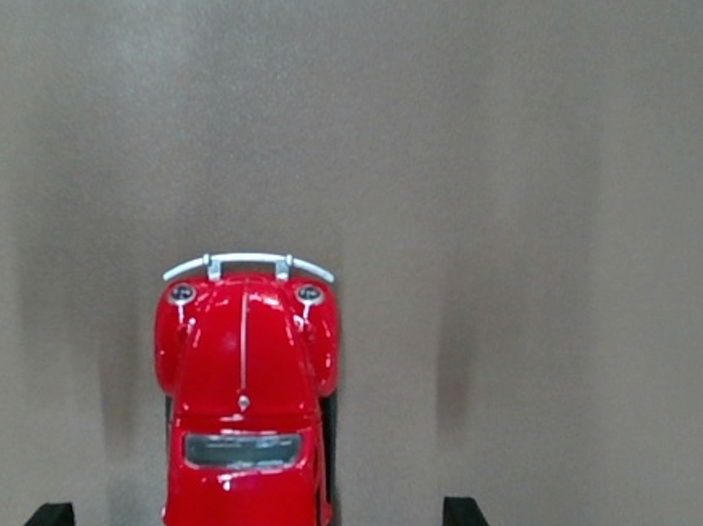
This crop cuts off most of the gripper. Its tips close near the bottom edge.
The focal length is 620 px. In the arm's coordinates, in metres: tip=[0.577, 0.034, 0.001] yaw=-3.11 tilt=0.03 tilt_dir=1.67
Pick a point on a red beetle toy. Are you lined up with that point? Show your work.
Red beetle toy: at (246, 472)
Going straight down, the gripper lands at: (262, 512)
Gap right in the image ≈ -0.001 m
Gap up in the image ≈ 0.021 m
Image right, in the arm's axes = (cos(yaw), sin(yaw)) = (cos(-3.11), sin(-3.11)) = (-1.000, -0.032)
Image up, in the arm's axes = (-sin(yaw), cos(yaw)) = (0.032, -1.000)
Move = gap right × image right + gap up × image up = -0.001 × (-1.000, -0.032) + 0.021 × (0.032, -1.000) = (0.002, -0.021) m
Target = tip + move = (0.577, 0.034) + (0.002, -0.021) = (0.579, 0.013) m
Length of the move = √(0.002² + (-0.021)²) = 0.021 m
Lined up (within 0.02 m)? 0.021 ≥ 0.02, so no
